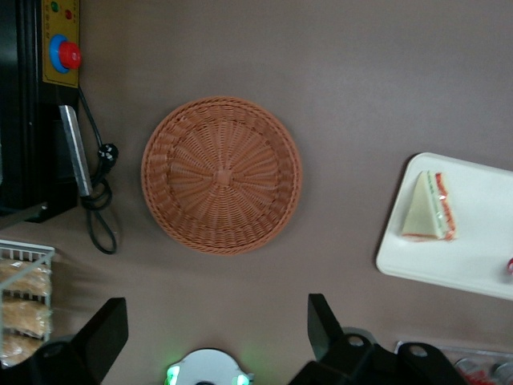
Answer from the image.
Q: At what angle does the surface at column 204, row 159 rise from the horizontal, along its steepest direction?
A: approx. 0°
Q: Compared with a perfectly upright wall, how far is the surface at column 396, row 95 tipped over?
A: approx. 90°
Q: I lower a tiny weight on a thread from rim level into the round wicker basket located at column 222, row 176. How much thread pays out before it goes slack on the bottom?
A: approx. 0.047 metres
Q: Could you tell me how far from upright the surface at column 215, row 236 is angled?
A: approx. 39°
